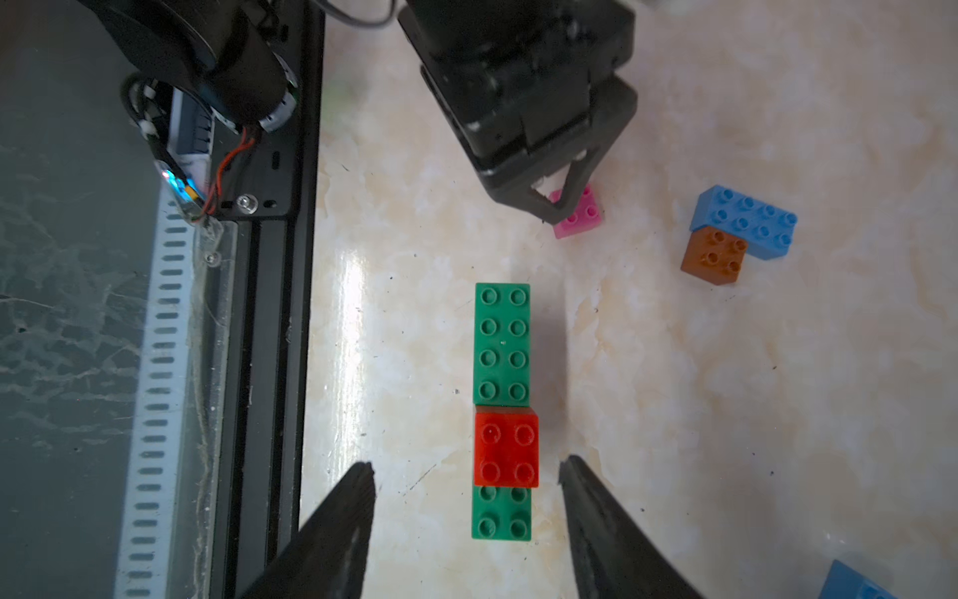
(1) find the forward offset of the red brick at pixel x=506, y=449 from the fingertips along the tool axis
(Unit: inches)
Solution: 2.0 in
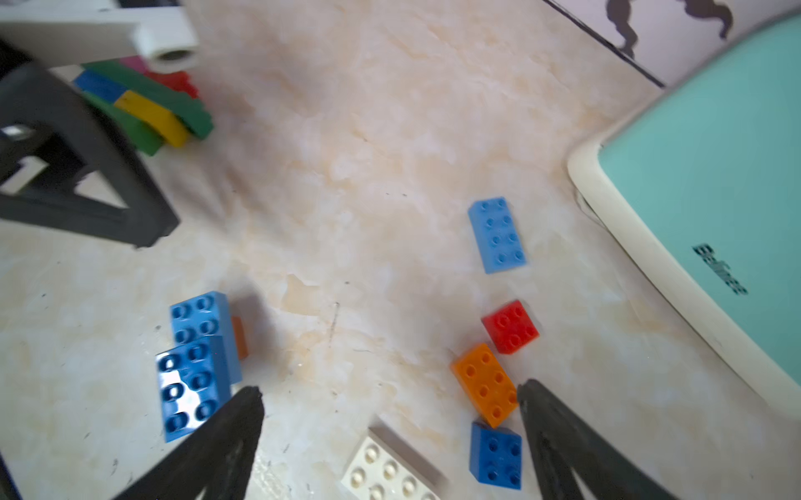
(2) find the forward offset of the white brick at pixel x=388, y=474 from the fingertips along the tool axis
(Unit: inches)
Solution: 1.8 in
